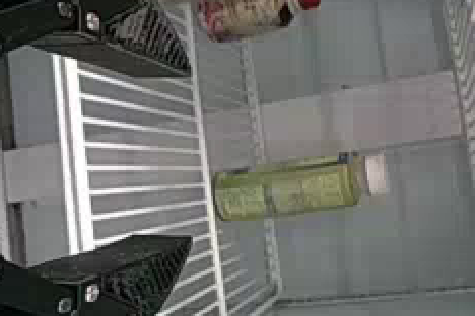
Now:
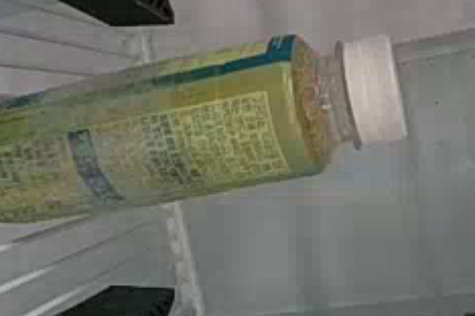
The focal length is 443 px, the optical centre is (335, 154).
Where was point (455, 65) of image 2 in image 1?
[427, 155]
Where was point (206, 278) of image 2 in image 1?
[283, 268]
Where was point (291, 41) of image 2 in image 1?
[347, 155]
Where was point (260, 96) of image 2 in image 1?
[335, 175]
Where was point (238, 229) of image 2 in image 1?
[304, 240]
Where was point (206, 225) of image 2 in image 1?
[286, 237]
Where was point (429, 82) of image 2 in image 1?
[413, 163]
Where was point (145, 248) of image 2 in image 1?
[252, 247]
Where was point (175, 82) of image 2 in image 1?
[304, 168]
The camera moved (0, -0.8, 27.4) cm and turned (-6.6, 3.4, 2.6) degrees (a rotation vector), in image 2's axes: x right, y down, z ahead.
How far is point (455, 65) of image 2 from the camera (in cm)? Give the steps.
In image 1: (427, 155)
Lens distortion: small
Without the rotation = (427, 155) rotated by (6.6, -3.4, -2.6) degrees = (399, 100)
Disparity in x = 399 - 455 = -56 px
Pixels from centre = 399 - 335 = 64 px
Depth = (focal length * move right - pixels from centre * move ahead) / disparity = (443 * 0 - 64 * 27.4) / (-56) = (0 - 1753.6) / (-56) = -1753.6 / (-56) = 31.3 cm
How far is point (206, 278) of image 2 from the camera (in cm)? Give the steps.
In image 1: (283, 268)
Lens distortion: small
Without the rotation = (283, 268) rotated by (6.6, -3.4, -2.6) degrees = (262, 218)
Disparity in y = 218 - 278 = -60 px
Pixels from centre = 218 - 154 = 64 px
Depth = (focal length * move down - pixels from centre * move ahead) / disparity = (443 * (-0.8) - 64 * 27.4) / (-60) = (-354.4 - 1753.6) / (-60) = -2108 / (-60) = 35.1 cm
